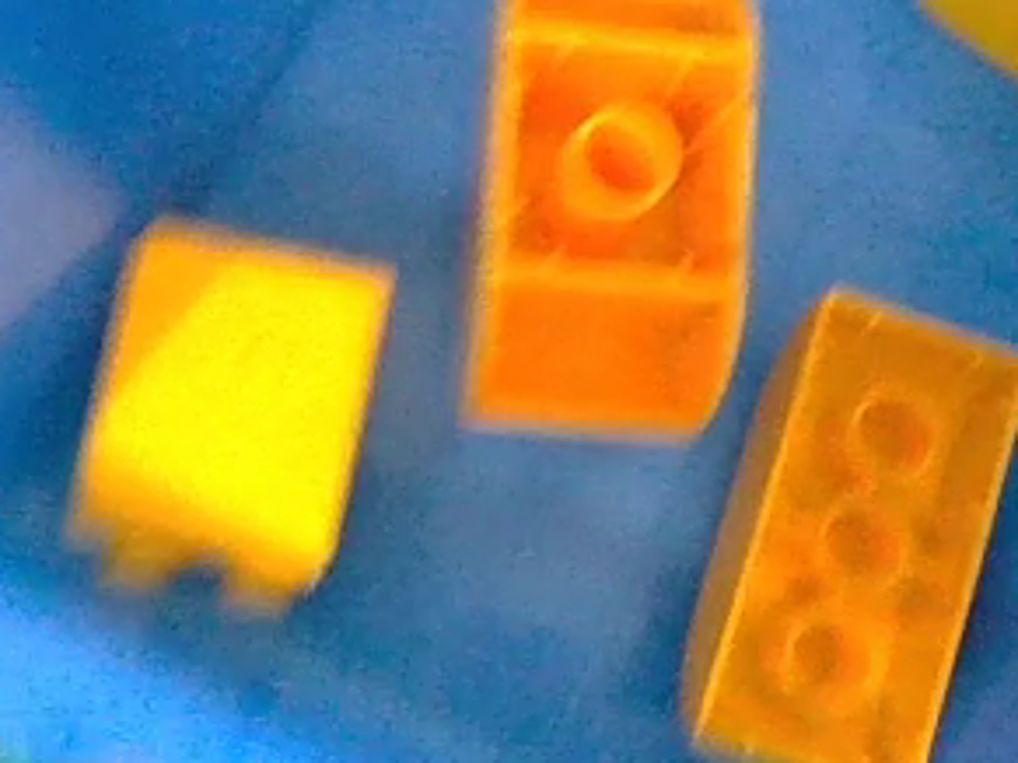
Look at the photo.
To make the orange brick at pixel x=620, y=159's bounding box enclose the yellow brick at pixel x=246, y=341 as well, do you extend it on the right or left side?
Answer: left
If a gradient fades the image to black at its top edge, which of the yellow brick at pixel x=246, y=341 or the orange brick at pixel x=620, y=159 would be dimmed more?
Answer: the orange brick
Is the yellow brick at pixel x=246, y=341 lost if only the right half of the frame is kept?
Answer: yes
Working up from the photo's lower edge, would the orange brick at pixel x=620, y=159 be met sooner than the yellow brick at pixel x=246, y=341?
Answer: no
